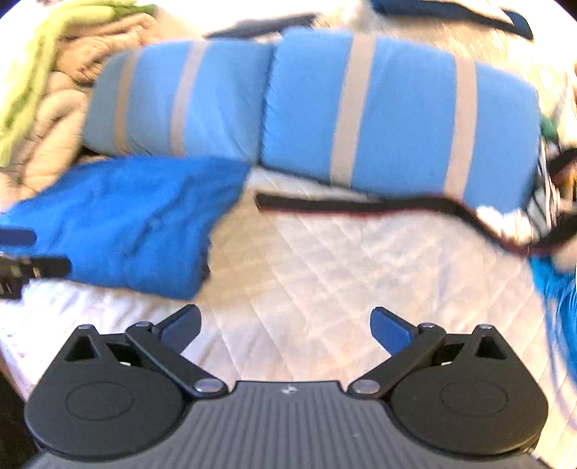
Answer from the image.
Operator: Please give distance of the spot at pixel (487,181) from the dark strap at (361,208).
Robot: Approx. 9.8 inches.
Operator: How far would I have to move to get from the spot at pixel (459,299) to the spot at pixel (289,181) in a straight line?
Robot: Approx. 14.9 inches.
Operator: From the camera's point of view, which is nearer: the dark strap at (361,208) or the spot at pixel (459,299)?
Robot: The spot at pixel (459,299).
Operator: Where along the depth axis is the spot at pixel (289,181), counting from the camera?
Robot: Approx. 20.6 inches.
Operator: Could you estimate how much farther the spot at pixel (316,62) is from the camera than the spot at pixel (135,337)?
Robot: Approx. 12.8 inches.
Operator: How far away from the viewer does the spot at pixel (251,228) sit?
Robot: Approx. 16.7 inches.
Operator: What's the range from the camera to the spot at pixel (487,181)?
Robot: Approx. 14.3 inches.
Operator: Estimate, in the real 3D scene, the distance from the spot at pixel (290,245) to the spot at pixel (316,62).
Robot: Approx. 13.3 inches.
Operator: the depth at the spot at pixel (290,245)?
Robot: Approx. 15.5 inches.
